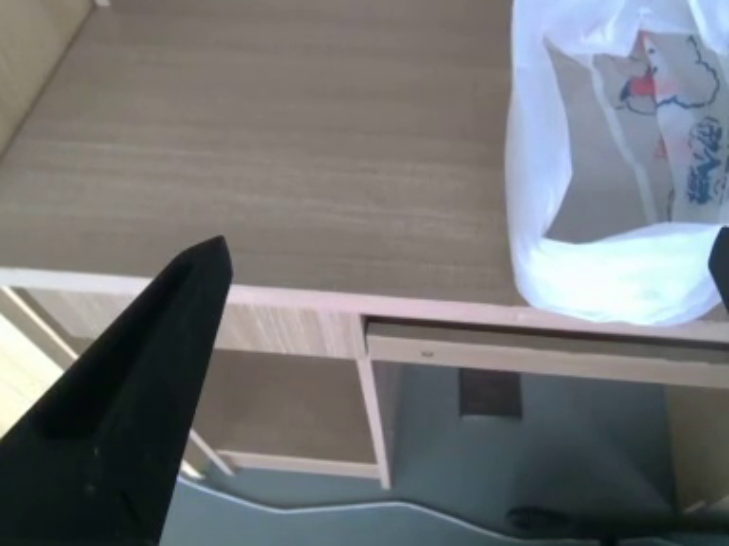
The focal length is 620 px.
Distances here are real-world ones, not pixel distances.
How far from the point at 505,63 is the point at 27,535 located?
1.896 ft

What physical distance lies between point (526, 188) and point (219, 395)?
0.772 metres

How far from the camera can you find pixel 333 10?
2.069 feet

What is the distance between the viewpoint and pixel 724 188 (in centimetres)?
45.7

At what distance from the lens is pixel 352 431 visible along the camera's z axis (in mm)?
980

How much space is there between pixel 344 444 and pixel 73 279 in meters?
0.592

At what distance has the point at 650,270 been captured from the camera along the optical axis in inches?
14.07

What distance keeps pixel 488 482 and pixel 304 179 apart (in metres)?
0.725

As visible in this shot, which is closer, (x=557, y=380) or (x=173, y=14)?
(x=173, y=14)

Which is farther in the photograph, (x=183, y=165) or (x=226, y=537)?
(x=226, y=537)

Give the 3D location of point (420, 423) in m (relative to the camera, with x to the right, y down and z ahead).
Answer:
(0.101, 0.267, 1.099)

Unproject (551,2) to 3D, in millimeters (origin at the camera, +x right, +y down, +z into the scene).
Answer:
(149, -214, 487)

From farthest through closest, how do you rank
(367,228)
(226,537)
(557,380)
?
(557,380) → (226,537) → (367,228)

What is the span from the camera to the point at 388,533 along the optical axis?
1.001 m

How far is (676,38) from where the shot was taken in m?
0.536

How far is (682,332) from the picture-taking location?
0.435 m

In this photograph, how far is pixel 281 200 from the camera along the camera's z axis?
19.51 inches

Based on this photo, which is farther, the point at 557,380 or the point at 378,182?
the point at 557,380

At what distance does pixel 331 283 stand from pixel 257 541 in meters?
0.719

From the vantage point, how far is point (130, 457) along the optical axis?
9.2cm

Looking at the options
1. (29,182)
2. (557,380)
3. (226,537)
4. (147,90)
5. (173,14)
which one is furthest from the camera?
(557,380)

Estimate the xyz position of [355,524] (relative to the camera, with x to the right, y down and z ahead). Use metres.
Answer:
(-0.012, 0.409, 1.014)

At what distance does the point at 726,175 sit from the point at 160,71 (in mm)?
493
